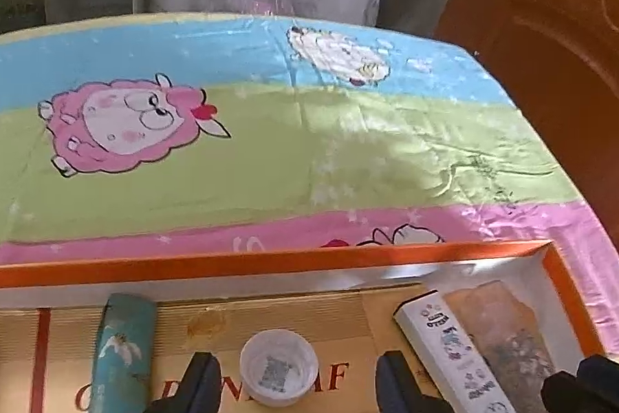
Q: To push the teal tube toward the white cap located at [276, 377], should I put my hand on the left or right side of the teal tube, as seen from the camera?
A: Left.
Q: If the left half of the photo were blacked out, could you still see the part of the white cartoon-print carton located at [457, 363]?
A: Yes.
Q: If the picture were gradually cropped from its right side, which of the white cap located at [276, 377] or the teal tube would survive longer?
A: The teal tube.
